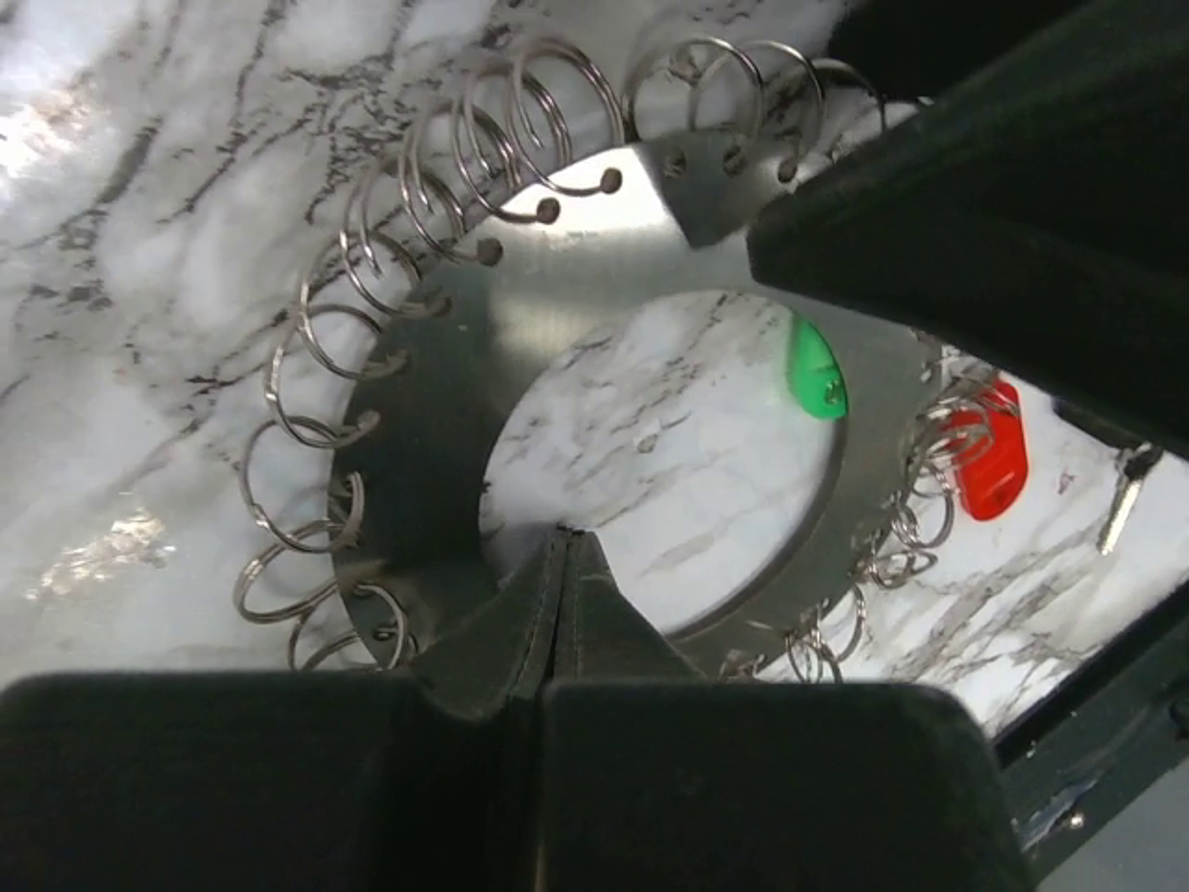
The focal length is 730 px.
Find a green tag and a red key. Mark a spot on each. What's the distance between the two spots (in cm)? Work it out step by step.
Green tag: at (814, 376), depth: about 15.7 cm
Red key: at (993, 482), depth: about 20.3 cm
Offset across the image: about 6.9 cm
Depth offset = 20.3 - 15.7 = 4.6 cm
Total distance = sqrt(offset across the image^2 + depth offset^2) = sqrt(6.9^2 + 4.6^2) = 8.3 cm
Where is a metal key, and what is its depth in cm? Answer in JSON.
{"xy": [1137, 463], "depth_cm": 23.7}
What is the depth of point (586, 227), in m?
0.122
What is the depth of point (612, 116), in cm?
12.0
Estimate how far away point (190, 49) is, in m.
0.094
